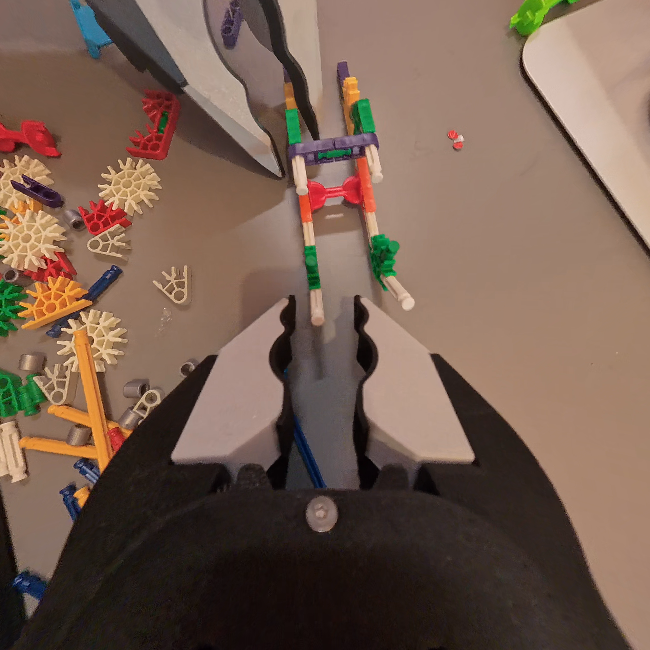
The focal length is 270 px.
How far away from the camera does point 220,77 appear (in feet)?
0.414

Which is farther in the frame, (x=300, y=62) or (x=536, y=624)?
(x=300, y=62)

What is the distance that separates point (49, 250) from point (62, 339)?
0.177ft

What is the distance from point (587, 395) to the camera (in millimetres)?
155

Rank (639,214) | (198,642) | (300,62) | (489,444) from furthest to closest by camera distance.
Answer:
(639,214)
(300,62)
(489,444)
(198,642)

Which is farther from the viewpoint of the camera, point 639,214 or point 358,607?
point 639,214

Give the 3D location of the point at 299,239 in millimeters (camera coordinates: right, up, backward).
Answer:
(-16, 55, -174)

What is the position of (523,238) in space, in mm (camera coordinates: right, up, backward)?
(124, 54, -170)

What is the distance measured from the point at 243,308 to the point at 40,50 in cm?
24.9

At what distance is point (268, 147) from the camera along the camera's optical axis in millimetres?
155

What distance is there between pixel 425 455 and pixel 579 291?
17.2 cm

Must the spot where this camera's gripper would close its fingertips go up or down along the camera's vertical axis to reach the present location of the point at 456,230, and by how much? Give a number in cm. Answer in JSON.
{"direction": "up", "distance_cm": 4.5}

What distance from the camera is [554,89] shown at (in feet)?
0.593

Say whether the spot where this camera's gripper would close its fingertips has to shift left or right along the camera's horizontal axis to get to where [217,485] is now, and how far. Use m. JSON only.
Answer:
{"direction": "left", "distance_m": 0.024}

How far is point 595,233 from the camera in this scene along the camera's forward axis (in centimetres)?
16.9

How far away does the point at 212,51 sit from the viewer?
0.120m

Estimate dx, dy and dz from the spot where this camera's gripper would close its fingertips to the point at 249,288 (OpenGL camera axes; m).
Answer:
(-0.048, 0.008, -0.018)

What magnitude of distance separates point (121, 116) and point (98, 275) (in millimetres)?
115

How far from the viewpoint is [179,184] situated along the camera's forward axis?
181 millimetres

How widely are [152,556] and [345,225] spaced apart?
17.0cm

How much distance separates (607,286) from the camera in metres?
0.164

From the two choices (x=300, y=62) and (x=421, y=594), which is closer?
(x=421, y=594)

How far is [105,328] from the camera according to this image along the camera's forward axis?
163 millimetres

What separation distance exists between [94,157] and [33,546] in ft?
0.781

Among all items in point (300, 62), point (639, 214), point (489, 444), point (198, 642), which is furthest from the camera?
point (639, 214)

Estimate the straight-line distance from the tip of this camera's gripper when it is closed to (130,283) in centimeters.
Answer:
12.5

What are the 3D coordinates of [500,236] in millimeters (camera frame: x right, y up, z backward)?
(110, 56, -171)
